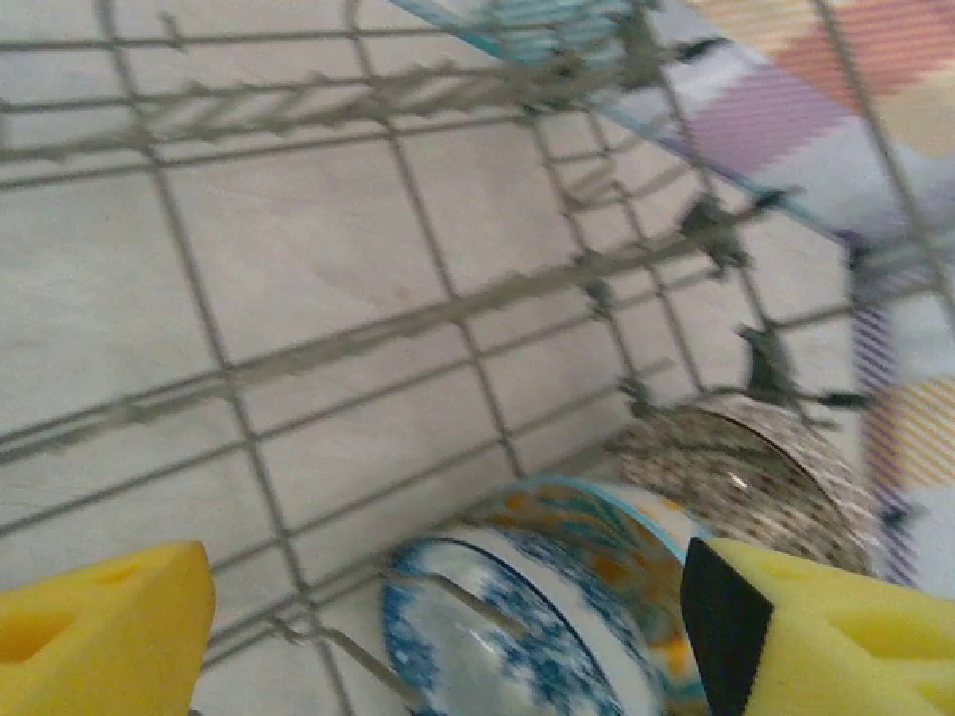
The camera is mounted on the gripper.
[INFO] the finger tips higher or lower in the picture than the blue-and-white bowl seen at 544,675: higher
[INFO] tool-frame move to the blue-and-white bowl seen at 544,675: right: 0.041 m, down: 0.166 m and forward: 0.100 m
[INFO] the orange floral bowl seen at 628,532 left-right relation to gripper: right
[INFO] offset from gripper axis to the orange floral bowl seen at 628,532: right: 0.062 m and down: 0.079 m
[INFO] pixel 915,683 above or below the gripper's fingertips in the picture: below
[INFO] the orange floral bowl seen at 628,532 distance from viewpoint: 0.209 m
